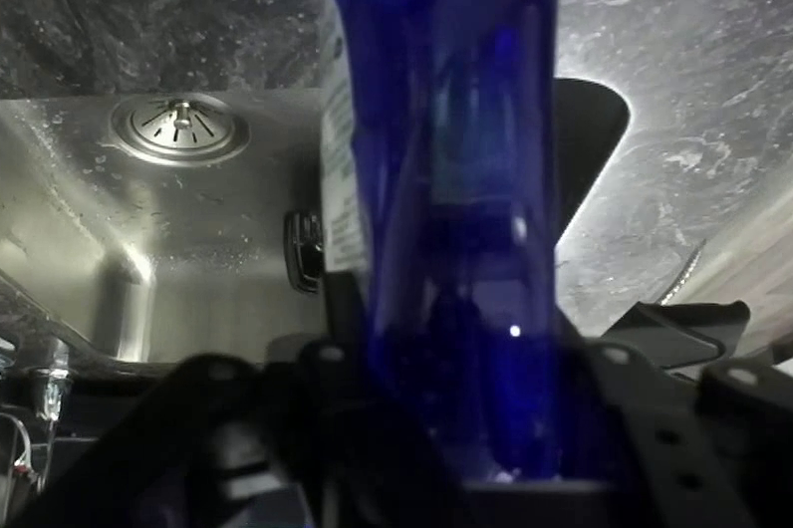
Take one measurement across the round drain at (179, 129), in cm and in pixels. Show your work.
True span ≈ 10.6 cm
Edge pixels: (118, 132), (245, 126)
Span in the image = √((245 − 118)² + (132 − 126)²) = 127 px
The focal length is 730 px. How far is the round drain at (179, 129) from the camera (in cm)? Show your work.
Distance = focal length × true span / span in the image = 730 × 10.6 / 127 = 60.9 cm
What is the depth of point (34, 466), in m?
0.754
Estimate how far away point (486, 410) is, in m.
0.127
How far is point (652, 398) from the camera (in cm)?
10.8
